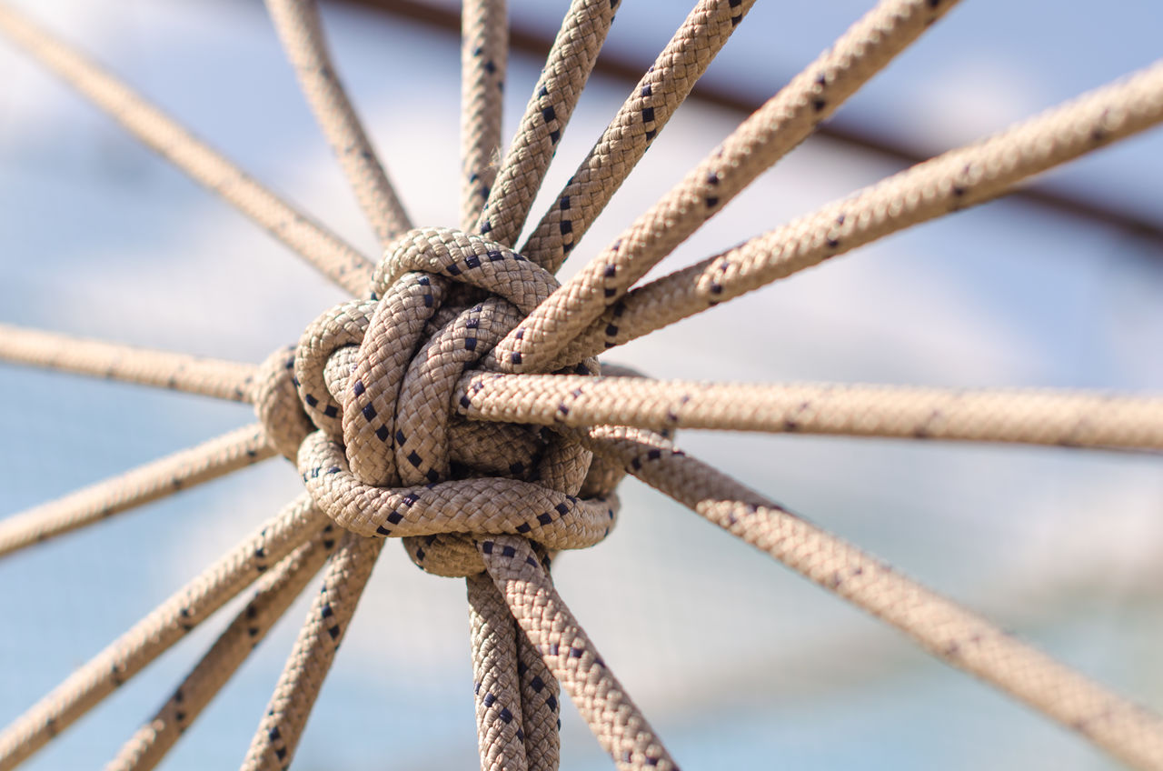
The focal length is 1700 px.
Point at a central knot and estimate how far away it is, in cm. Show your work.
Location: (413, 417)
Opposite edges: (361, 302), (552, 550)
Size in pixels = √((552 − 361)² + (550 − 302)²) = 313 px
Actual size ≈ 7.0 cm
Depth = focal length × actual size ÷ size in pixels = 1700 × 7.0 ÷ 313 = 38.0 cm
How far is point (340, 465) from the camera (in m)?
0.384
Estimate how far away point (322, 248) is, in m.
0.436
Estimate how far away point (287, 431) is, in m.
0.401
